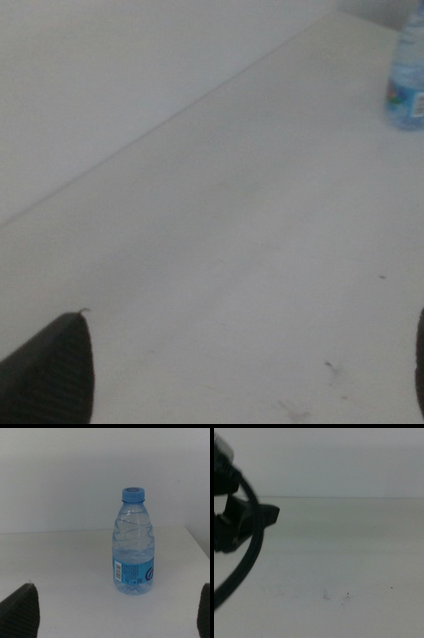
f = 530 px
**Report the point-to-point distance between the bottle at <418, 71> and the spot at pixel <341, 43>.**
24.7 centimetres

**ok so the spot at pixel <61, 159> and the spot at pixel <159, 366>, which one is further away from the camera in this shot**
the spot at pixel <61, 159>

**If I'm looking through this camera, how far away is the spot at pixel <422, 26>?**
52.2 centimetres

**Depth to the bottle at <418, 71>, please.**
54.7 centimetres

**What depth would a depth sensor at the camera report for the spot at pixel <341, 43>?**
77.2 centimetres

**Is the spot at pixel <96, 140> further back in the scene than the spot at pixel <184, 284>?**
yep

